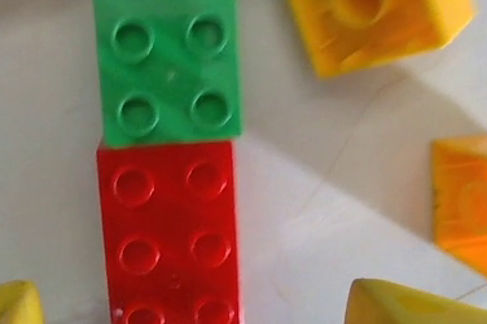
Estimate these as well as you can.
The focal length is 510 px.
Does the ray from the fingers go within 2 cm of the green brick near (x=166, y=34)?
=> Nope
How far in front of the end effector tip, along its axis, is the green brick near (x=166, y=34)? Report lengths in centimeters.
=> ~3.9 cm
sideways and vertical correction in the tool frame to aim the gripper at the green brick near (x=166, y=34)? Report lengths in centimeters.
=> 0.6 cm left, 4.0 cm up
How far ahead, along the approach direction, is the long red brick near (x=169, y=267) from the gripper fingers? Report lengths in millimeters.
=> ~22 mm
